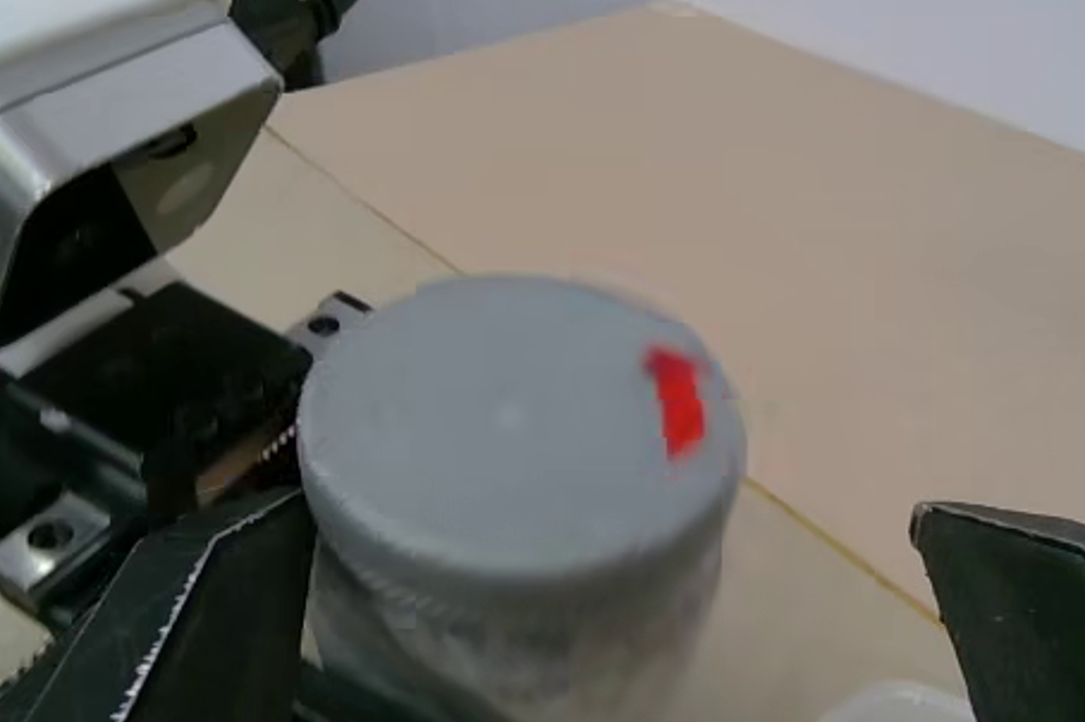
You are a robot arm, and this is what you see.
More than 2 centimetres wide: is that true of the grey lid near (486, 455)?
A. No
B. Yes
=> B
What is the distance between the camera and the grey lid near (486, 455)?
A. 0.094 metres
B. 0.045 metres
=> A
